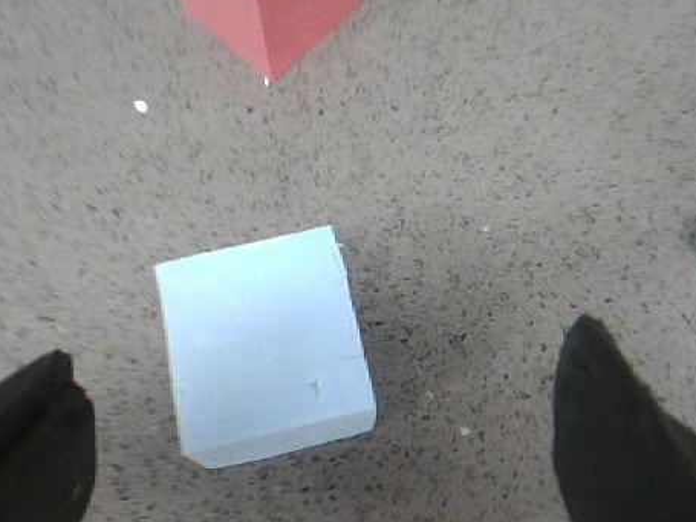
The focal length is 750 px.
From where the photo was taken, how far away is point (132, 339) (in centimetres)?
29.4

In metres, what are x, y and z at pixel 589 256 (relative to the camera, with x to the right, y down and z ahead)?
(0.097, -0.002, 0.304)

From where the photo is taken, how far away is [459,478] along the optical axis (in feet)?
0.900

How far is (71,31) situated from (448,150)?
183 mm

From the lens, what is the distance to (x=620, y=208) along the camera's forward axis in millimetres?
311

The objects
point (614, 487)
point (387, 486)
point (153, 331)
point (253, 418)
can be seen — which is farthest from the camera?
point (153, 331)

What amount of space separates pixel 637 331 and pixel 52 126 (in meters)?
0.258

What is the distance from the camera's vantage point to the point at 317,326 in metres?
0.234

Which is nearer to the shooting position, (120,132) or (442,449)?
(442,449)

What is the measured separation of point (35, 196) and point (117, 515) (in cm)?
13.5

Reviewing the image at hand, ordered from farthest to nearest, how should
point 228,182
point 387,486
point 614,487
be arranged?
1. point 228,182
2. point 387,486
3. point 614,487

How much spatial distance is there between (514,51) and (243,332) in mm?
192

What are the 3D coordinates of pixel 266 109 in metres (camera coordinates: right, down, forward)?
(-0.036, -0.067, 0.331)

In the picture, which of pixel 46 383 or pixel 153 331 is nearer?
pixel 46 383

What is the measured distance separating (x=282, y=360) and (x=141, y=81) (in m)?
0.170

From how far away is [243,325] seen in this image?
0.768 ft

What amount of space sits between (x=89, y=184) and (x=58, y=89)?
51mm

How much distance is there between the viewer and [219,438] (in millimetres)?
222

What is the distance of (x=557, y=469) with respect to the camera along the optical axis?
0.107 m

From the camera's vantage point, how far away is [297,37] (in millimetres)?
327

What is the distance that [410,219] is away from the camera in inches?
12.23

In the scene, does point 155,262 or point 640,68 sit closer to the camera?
point 155,262

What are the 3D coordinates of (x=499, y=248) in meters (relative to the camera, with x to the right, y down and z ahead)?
(0.062, -0.005, 0.306)
